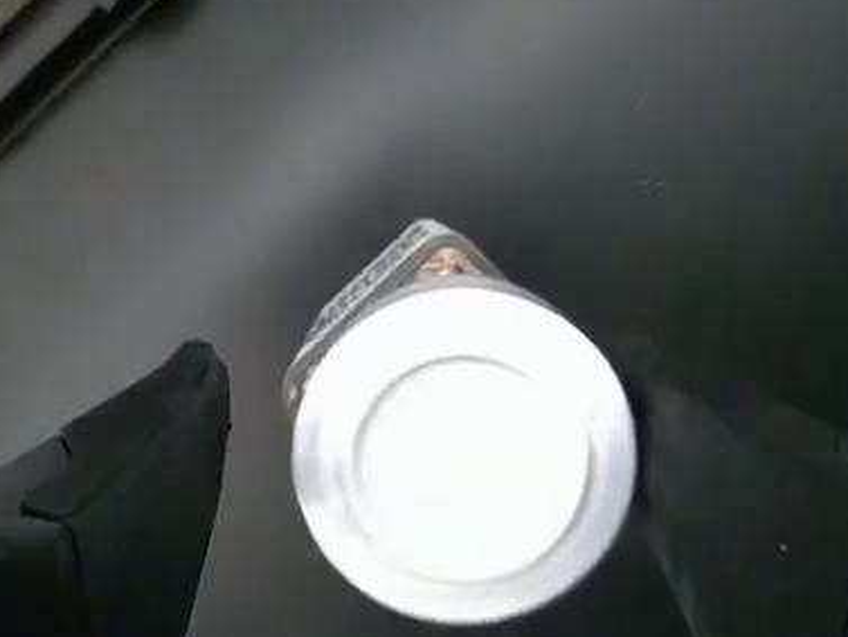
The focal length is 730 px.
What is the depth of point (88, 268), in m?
0.197
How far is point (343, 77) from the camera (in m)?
0.191
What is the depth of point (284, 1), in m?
0.191
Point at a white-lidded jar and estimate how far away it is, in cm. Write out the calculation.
Position in the image: (459, 453)
Edges: (332, 564), (570, 325)
Span in the image = √((570 - 332)² + (564 - 325)²) = 337 px
Actual span ≈ 4.3 cm
Depth = focal length × actual span / span in the image = 730 × 4.3 / 337 = 9.3 cm
